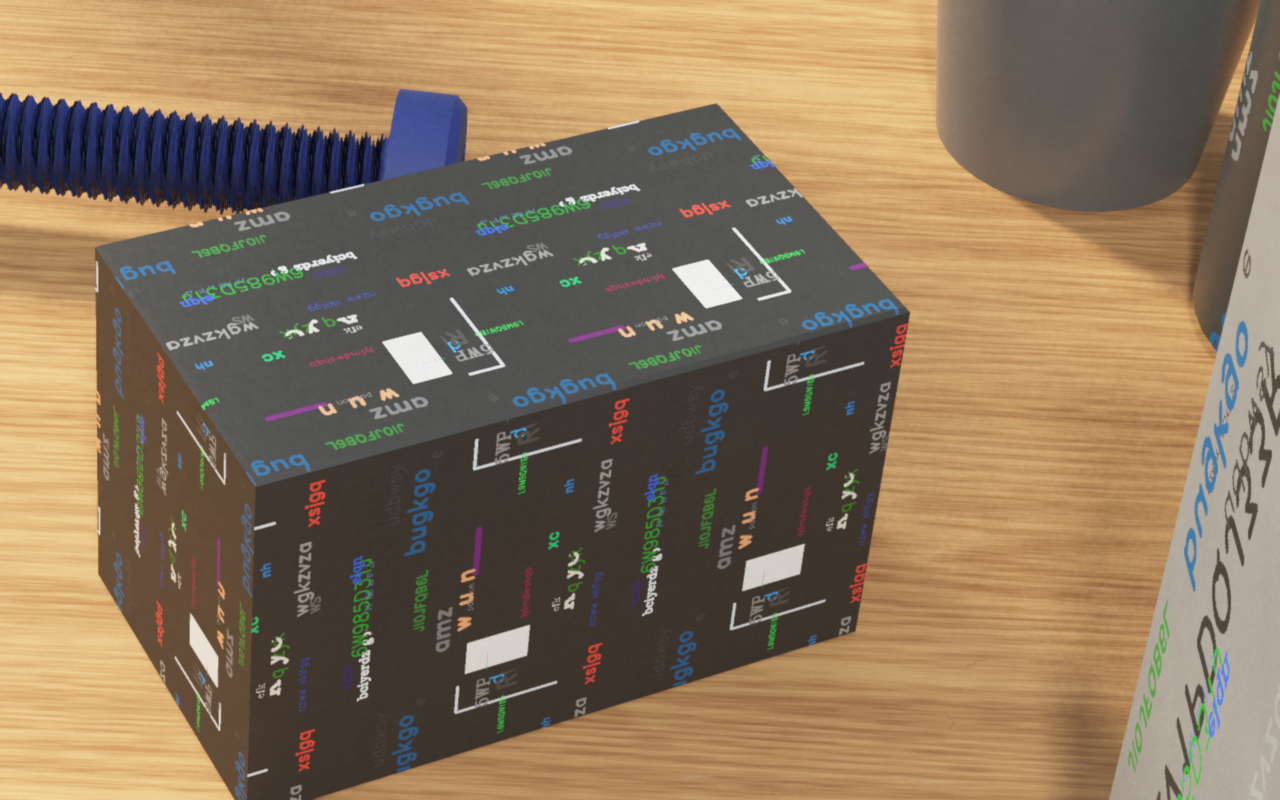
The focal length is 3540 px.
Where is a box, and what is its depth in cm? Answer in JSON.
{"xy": [486, 447], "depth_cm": 56.3}
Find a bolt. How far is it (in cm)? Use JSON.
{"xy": [214, 153], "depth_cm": 69.4}
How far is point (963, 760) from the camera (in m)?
0.616
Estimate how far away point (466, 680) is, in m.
0.595
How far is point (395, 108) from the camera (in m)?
0.690
